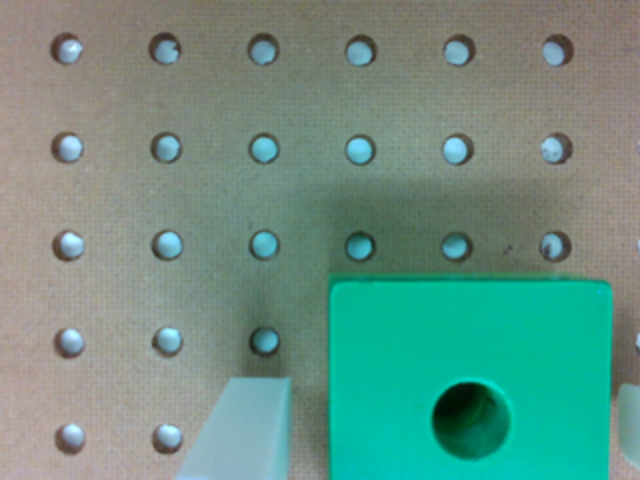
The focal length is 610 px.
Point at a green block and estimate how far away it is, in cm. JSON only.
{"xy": [477, 379], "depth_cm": 13.1}
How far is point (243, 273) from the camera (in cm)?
16.0
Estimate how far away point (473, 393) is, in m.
0.154
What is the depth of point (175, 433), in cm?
16.3
